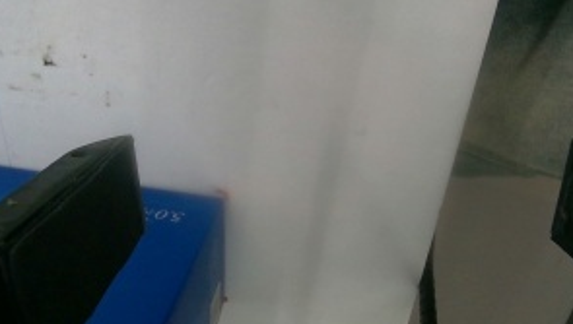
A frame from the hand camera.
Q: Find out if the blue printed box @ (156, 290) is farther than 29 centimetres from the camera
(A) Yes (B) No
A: (B) No
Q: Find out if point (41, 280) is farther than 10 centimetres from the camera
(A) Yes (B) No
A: (B) No
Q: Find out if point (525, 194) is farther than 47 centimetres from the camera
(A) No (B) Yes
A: (B) Yes
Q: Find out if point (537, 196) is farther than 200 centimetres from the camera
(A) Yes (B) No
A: (B) No
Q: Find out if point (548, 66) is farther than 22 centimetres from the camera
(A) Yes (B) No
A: (A) Yes
